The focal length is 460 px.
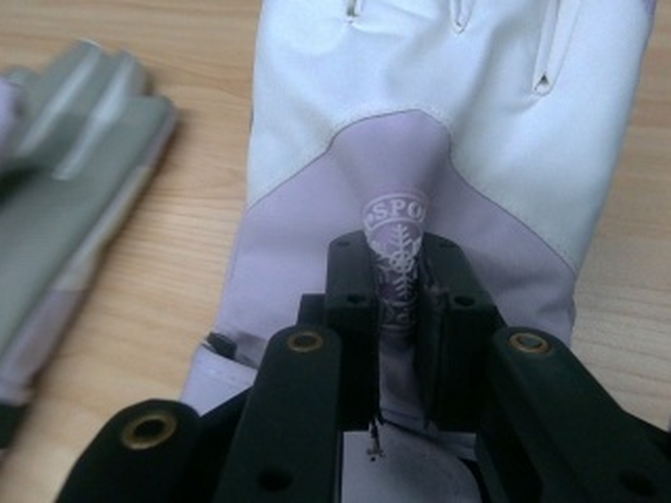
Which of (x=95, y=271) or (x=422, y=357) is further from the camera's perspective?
(x=95, y=271)

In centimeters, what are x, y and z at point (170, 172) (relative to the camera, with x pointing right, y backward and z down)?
(-7.9, -21.9, -3.8)

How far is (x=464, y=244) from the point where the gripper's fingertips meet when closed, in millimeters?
25

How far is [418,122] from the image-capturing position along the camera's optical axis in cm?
10.5

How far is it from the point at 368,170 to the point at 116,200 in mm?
135

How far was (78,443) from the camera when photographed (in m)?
0.17

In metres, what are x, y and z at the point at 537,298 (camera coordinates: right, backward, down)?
(0.050, -0.112, 0.012)

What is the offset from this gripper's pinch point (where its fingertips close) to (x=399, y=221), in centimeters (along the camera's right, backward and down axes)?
(0.3, 1.4, -1.3)

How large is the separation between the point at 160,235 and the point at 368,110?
0.13 m

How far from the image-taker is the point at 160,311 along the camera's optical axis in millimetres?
187

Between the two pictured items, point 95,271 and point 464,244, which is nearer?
point 464,244

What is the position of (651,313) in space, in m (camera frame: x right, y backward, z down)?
(0.108, -0.153, 0.021)

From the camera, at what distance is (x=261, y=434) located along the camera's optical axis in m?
0.05

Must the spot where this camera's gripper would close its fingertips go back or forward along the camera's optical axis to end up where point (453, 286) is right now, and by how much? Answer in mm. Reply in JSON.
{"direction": "back", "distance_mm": 31}

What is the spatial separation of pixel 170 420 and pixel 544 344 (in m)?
0.06

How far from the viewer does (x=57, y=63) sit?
0.790 feet

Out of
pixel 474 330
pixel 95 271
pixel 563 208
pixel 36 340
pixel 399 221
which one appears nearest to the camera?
pixel 474 330

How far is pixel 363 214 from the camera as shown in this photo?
0.11 metres

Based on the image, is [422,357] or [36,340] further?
[36,340]

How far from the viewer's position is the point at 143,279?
7.65 inches

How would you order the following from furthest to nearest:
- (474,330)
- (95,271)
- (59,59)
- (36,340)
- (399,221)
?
(59,59) → (95,271) → (36,340) → (399,221) → (474,330)

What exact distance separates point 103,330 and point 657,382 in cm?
20.3

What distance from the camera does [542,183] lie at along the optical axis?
0.12 m

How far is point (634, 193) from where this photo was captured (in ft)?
0.57

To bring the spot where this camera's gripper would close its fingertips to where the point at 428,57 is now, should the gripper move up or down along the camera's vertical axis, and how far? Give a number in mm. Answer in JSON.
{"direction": "up", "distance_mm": 58}

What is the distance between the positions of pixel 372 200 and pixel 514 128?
51mm

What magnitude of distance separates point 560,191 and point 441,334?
0.220 feet
